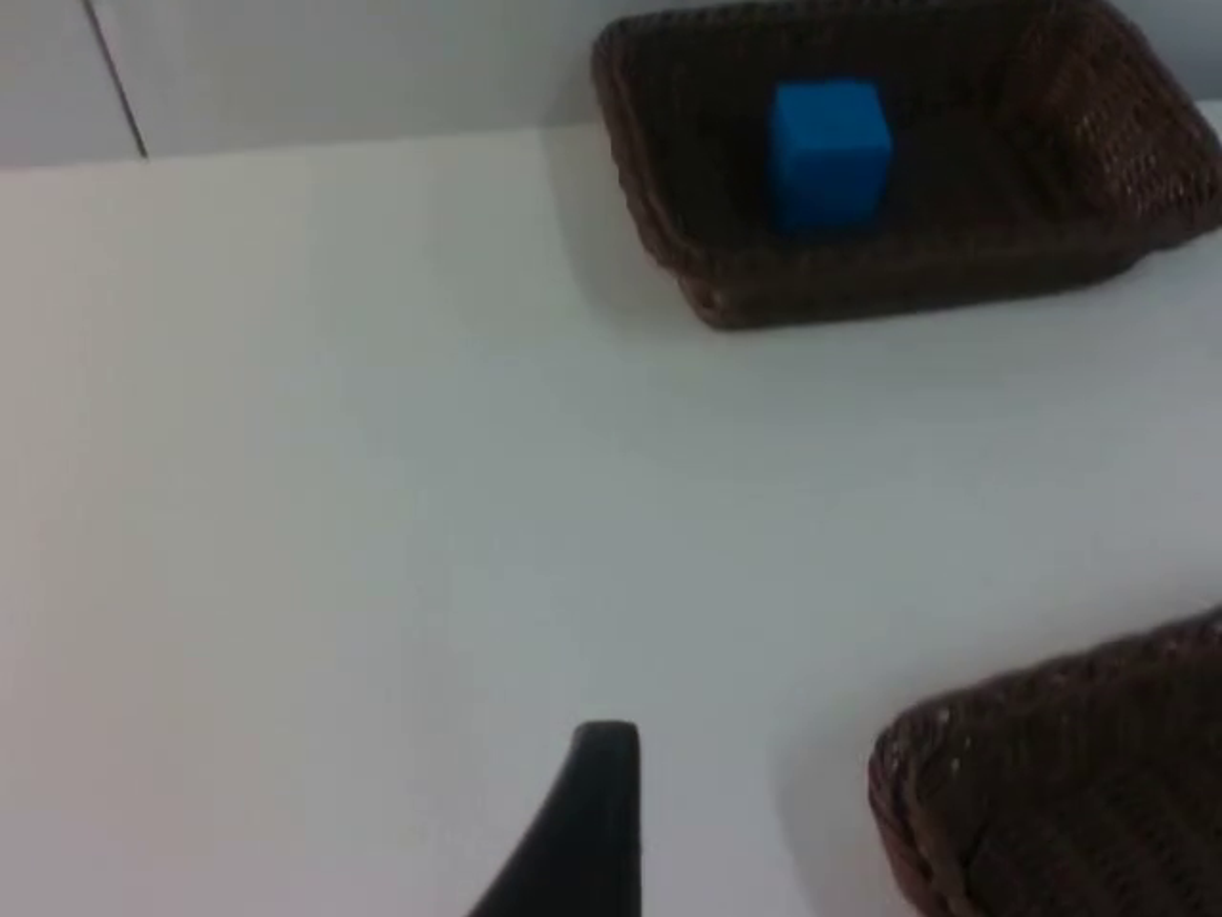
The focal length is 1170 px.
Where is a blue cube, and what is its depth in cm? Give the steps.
Location: (831, 153)
Endpoints: (830, 81), (830, 232)
Apparent span = 232 - 81 = 151 px
Physical span ≈ 7.3 cm
Distance from the camera = focal length × physical span / apparent span = 1170 × 7.3 / 151 = 56.6 cm
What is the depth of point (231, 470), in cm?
52.4
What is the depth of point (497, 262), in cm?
60.6
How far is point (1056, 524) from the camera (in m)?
0.53
